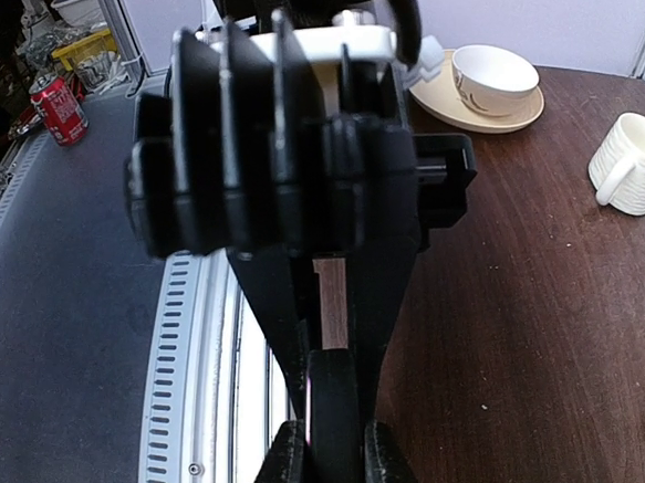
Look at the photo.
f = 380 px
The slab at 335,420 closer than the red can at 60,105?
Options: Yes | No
Yes

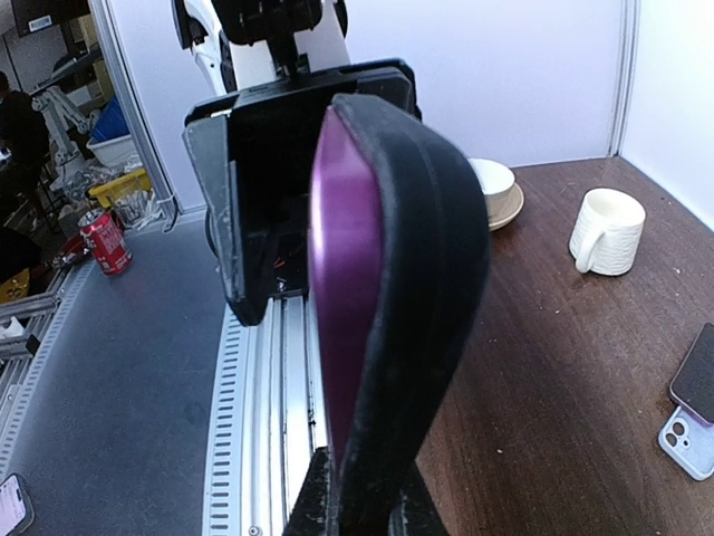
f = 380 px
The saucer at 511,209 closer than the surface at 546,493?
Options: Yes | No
No

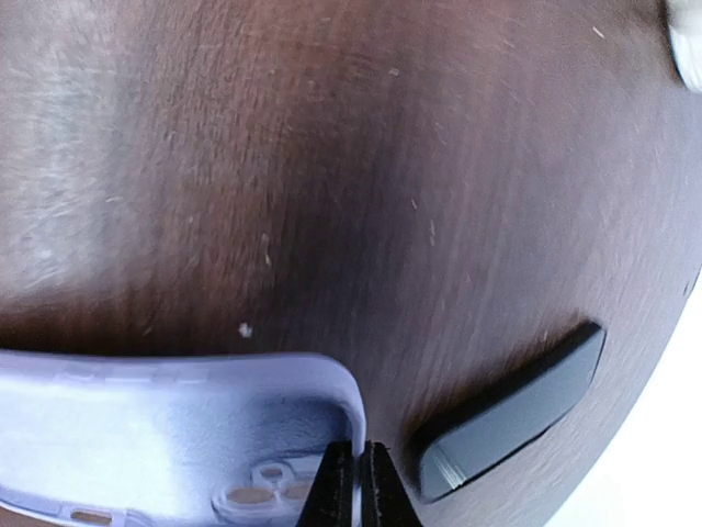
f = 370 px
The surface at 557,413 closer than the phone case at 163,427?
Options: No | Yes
No

